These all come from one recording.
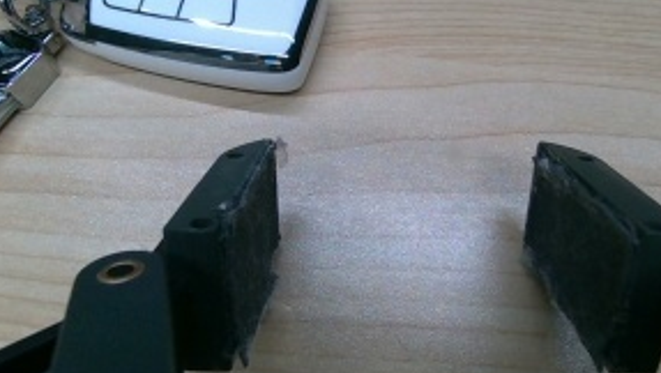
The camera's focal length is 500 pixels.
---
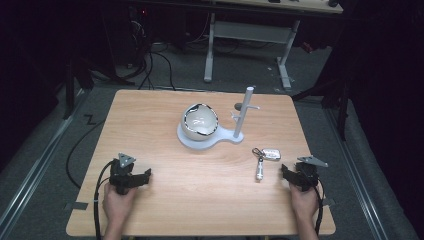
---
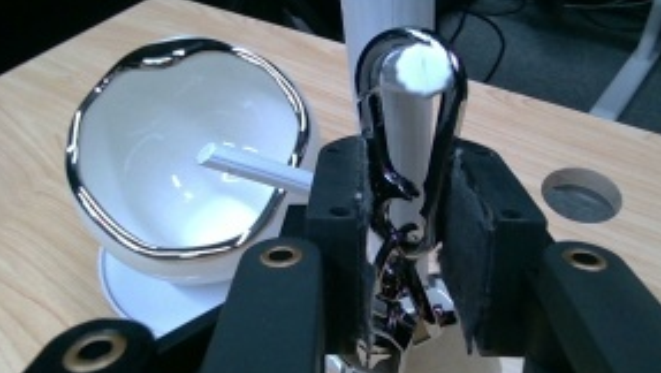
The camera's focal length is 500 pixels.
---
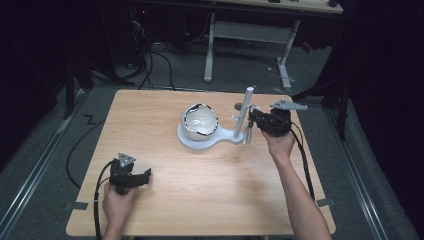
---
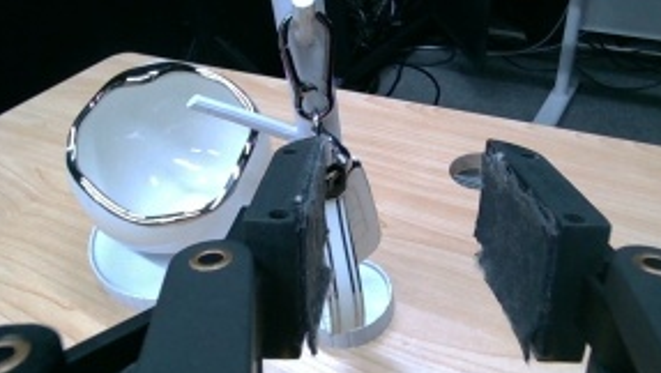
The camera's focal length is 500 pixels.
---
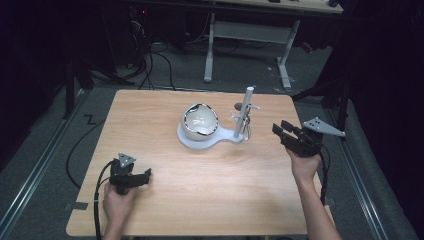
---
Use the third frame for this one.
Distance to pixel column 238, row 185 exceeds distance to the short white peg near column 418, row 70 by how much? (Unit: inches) 9.6 in
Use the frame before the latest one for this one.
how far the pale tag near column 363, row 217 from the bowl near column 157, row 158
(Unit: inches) 8.3 in
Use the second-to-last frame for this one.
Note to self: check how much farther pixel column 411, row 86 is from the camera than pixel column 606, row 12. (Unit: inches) 16.7 in
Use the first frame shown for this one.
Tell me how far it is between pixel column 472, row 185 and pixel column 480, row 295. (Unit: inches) 1.0 in
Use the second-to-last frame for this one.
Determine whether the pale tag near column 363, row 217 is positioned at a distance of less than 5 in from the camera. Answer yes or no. No
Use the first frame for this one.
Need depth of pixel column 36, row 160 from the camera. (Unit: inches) 4.8 in
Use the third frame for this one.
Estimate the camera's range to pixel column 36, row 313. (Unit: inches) 12.5 in
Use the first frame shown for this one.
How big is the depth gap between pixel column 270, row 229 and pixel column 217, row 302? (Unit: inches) 0.8 in
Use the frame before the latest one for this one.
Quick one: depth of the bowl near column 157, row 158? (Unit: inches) 15.4 in
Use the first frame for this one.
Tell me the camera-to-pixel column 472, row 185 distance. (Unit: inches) 4.5 in
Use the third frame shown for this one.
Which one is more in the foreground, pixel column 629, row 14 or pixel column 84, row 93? Pixel column 84, row 93
